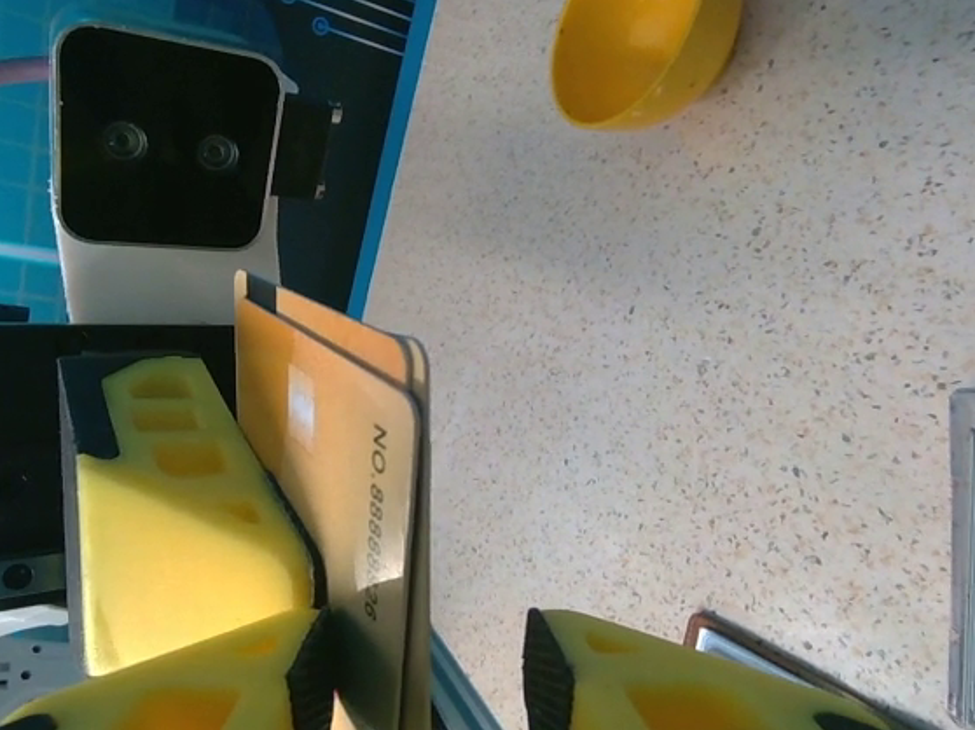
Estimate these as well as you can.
Operator: If the camera had to face away from the yellow bowl located at (x=643, y=41), which way would it rotate, right or left?
Robot: left
Operator: After spinning the image a half circle, would the yellow bowl located at (x=643, y=41) lie right or left of centre?
Robot: left
